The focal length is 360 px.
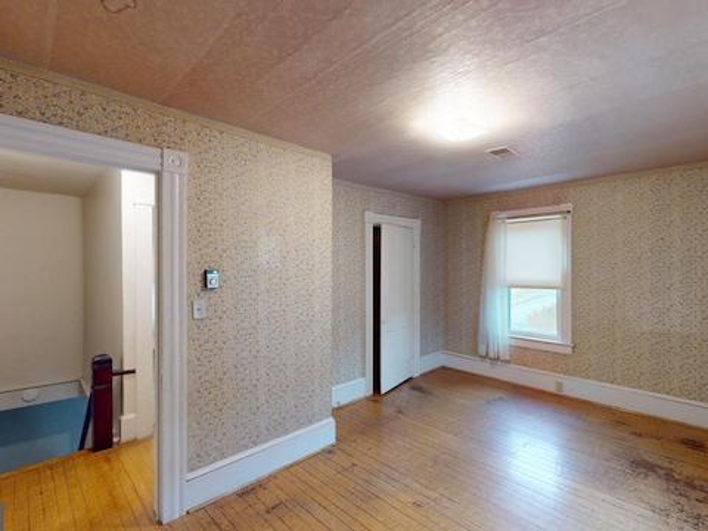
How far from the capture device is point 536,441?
2.91m

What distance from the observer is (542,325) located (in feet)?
13.5

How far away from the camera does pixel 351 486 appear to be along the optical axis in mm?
2479

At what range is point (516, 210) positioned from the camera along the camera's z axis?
4268 mm

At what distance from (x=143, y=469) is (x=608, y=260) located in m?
4.60

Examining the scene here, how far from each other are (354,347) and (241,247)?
2.04 metres

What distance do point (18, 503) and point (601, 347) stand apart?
16.1ft

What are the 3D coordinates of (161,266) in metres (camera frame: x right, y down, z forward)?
(-1.11, 0.01, 2.23)

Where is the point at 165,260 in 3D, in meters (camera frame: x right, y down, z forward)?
(-1.09, -0.03, 2.24)

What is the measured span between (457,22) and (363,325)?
328 cm

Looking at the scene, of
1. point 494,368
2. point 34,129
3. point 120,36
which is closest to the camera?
point 120,36

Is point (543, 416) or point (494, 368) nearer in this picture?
point (543, 416)

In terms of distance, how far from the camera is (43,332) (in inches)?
198

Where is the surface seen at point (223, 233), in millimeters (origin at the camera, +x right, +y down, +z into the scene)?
(-841, -208, 2464)

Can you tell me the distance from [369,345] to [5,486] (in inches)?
117

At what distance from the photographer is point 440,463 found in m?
2.68

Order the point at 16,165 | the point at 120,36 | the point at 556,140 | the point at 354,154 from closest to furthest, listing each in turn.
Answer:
1. the point at 120,36
2. the point at 556,140
3. the point at 354,154
4. the point at 16,165

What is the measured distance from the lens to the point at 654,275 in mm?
3234

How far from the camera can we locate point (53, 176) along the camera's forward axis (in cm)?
409

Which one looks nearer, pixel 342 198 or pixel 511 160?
pixel 511 160

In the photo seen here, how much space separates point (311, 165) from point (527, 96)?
168 centimetres

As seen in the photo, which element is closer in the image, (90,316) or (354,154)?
(354,154)

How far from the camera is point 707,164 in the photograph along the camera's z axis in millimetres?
2884
